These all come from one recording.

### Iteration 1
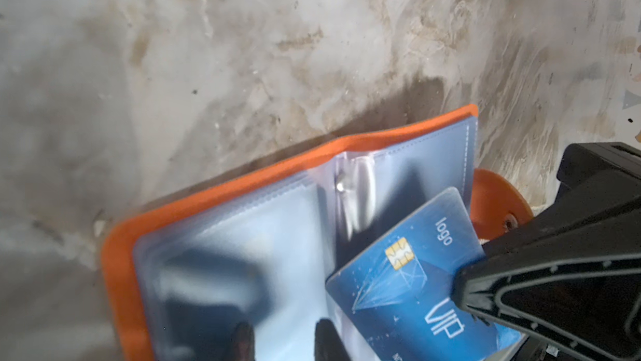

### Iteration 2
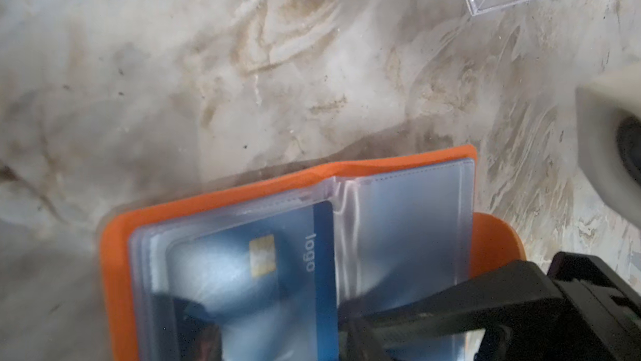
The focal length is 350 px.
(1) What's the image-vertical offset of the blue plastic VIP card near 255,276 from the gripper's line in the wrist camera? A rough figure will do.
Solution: up by 1 cm
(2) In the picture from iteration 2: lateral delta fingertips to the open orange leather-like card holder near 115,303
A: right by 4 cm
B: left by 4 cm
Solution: B
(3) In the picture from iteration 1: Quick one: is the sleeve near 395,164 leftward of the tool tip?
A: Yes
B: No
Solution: B
